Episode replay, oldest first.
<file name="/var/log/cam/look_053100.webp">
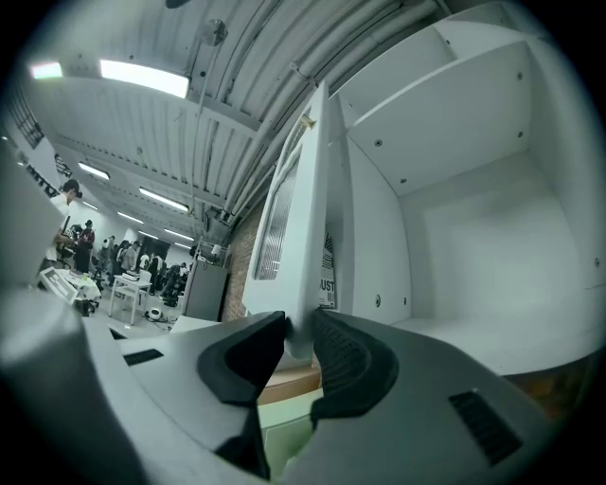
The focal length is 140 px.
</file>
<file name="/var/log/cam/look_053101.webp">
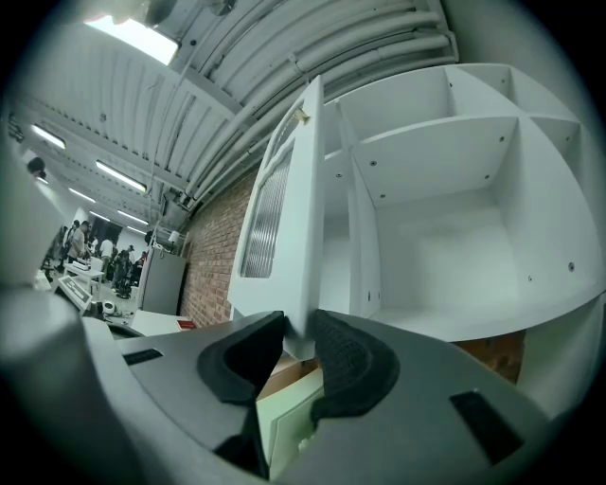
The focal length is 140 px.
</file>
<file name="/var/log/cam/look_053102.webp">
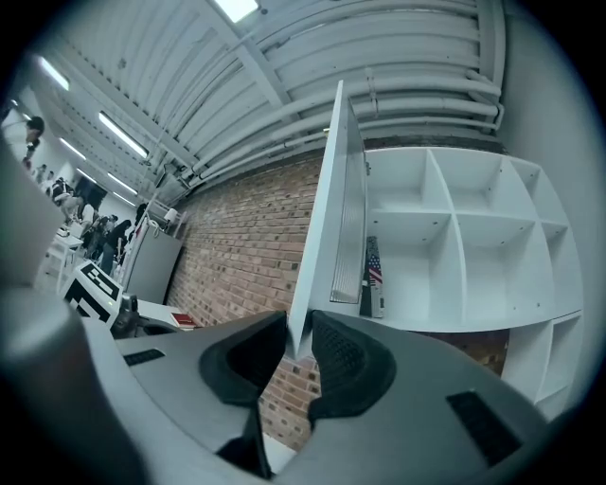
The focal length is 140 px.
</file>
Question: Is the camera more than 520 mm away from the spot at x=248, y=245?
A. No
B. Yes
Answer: B. Yes

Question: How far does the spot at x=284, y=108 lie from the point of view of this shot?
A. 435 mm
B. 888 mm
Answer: B. 888 mm

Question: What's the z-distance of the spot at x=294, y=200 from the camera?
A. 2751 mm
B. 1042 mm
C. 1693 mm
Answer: B. 1042 mm

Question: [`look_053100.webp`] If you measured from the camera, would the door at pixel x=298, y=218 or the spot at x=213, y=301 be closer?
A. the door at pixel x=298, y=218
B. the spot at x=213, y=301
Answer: A. the door at pixel x=298, y=218

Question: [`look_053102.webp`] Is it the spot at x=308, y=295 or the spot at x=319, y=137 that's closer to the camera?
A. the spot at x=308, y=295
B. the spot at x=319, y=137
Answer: A. the spot at x=308, y=295

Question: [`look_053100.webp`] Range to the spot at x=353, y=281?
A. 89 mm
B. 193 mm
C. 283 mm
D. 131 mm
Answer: D. 131 mm

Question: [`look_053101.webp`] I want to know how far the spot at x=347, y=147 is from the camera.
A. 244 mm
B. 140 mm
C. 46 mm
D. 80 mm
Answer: A. 244 mm

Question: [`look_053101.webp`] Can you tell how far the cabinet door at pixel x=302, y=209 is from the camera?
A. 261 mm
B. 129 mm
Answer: B. 129 mm

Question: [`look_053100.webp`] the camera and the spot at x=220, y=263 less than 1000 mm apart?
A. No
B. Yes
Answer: A. No

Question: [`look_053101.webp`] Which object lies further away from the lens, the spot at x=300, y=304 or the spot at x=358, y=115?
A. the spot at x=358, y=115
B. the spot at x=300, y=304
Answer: A. the spot at x=358, y=115

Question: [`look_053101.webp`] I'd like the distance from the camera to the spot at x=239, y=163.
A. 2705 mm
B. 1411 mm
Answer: B. 1411 mm

